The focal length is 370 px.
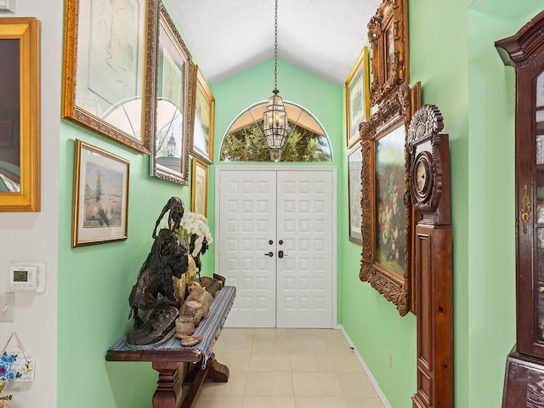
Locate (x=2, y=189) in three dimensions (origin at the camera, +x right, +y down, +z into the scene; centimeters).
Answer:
(-101, -5, 138)

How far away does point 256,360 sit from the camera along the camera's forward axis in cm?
373

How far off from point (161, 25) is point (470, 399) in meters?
2.82

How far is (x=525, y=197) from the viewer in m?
1.42

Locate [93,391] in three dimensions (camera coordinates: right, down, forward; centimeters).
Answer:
(-83, 87, 170)

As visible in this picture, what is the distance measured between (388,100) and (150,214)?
6.06ft

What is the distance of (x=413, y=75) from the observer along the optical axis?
2318 millimetres

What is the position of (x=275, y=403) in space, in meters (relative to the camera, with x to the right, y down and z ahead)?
(0.03, 1.57, 2.89)

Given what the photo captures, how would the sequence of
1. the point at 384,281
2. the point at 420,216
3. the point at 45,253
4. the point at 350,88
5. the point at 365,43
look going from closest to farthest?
the point at 45,253 < the point at 420,216 < the point at 384,281 < the point at 365,43 < the point at 350,88

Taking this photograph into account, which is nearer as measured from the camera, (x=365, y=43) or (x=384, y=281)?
(x=384, y=281)

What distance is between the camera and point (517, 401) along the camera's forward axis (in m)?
1.41

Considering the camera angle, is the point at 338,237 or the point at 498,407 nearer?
the point at 498,407

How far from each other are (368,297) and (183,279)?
181 cm

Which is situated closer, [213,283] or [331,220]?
[213,283]

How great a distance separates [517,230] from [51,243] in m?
1.82

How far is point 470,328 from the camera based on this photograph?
163 centimetres

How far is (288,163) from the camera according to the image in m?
4.86

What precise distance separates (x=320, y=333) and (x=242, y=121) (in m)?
2.90

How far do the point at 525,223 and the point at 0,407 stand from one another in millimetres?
2086

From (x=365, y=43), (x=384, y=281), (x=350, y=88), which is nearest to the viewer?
(x=384, y=281)

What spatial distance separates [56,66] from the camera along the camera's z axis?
1436mm

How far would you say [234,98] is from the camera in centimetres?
486

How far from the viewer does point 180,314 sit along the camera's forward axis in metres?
2.20
